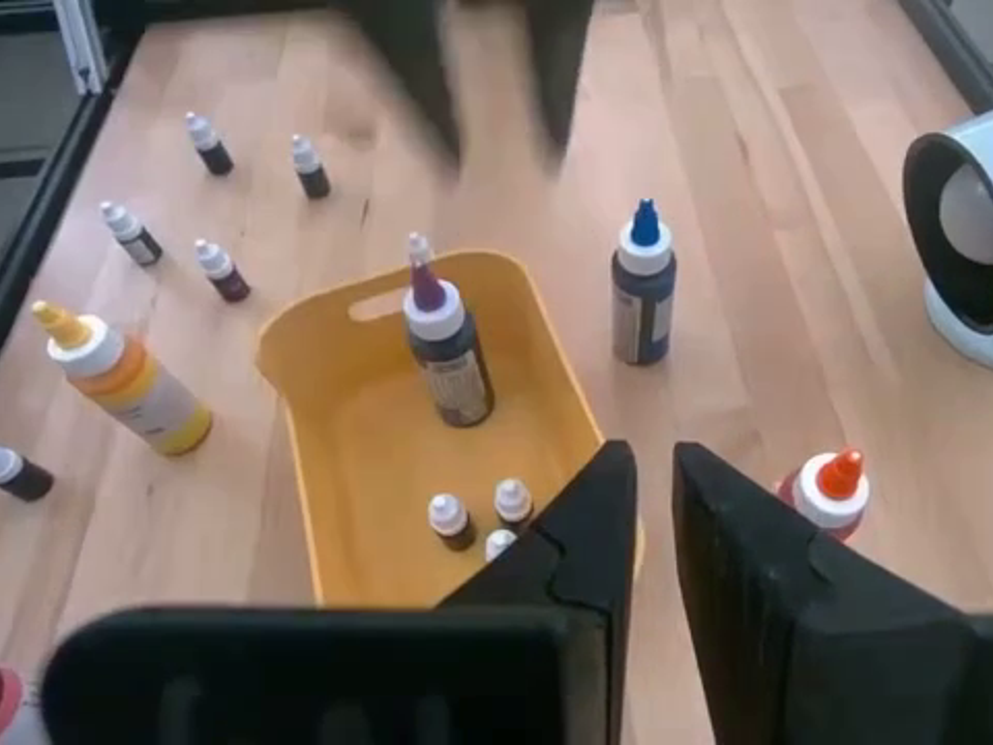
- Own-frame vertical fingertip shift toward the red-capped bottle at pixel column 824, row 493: down
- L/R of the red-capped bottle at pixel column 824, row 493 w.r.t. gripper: right
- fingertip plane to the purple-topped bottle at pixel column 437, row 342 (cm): 21.3
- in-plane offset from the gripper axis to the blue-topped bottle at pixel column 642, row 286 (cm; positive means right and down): [1.7, 2.8]
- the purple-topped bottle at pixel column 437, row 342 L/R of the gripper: left
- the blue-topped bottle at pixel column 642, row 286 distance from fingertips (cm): 25.3
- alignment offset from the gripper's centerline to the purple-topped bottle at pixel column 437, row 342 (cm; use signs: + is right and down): [-8.4, 4.6]
